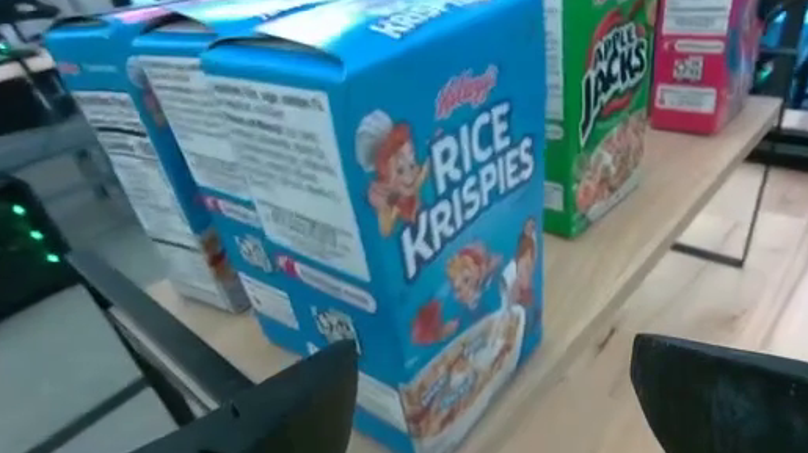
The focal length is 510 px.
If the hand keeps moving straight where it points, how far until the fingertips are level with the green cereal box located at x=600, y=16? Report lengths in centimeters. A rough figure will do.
13 centimeters

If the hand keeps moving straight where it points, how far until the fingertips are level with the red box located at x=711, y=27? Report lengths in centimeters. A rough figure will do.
22 centimeters

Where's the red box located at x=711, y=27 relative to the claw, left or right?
Right

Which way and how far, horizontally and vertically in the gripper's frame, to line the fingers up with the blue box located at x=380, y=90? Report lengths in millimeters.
Left by 23 millimeters; up by 55 millimeters

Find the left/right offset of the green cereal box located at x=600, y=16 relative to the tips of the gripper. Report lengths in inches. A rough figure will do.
Right by 2 inches

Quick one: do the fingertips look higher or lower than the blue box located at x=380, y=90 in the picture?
Lower

